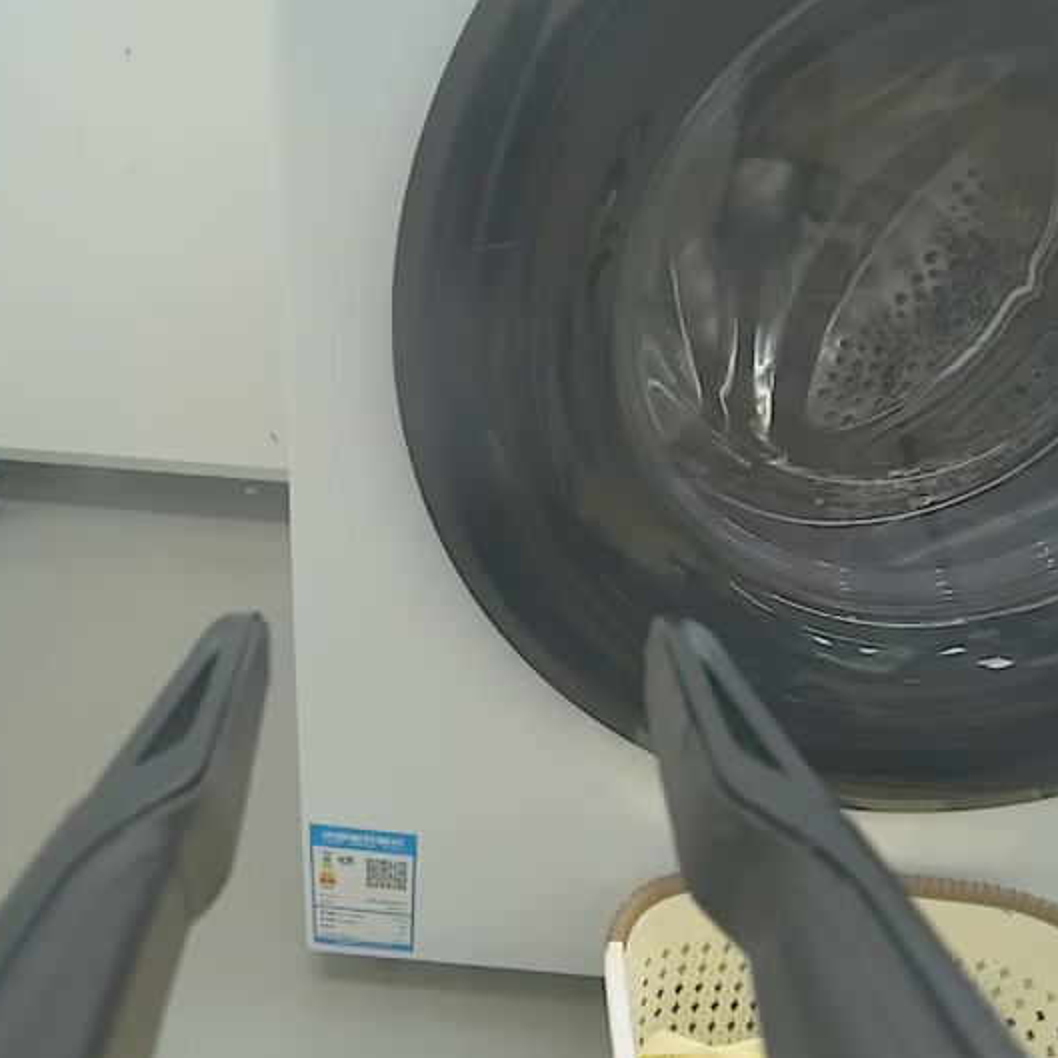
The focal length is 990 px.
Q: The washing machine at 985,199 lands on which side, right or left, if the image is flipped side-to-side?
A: left
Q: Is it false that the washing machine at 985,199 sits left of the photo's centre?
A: yes
